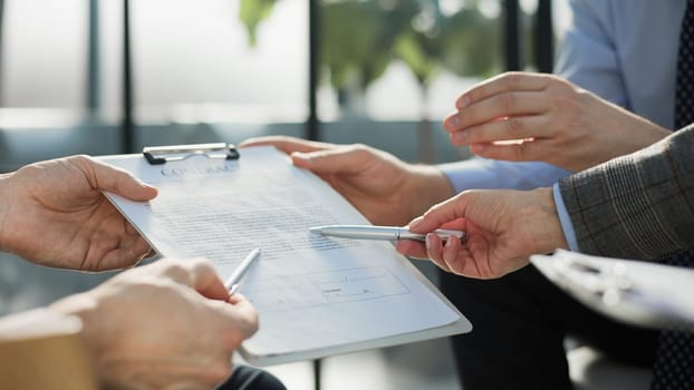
<question>Estimate the silver pen at (381,232)'s real width, not how big it looks in the image.</question>
<answer>~1.1 cm</answer>
<question>What's the end-to-end length of the clipboard at (292,257)?</question>
<answer>~34.4 cm</answer>
<question>The silver pen at (381,232), length end to end?</question>
<answer>~13.9 cm</answer>
<question>How long is the black clipboard clip at (189,152) physically?</question>
<answer>~9.4 cm</answer>
<question>From the camera, how far is the black clipboard clip at (189,152)?</question>
<answer>~118.9 cm</answer>
<question>please estimate depth for the clipboard at (292,257)</question>
<answer>~103.1 cm</answer>
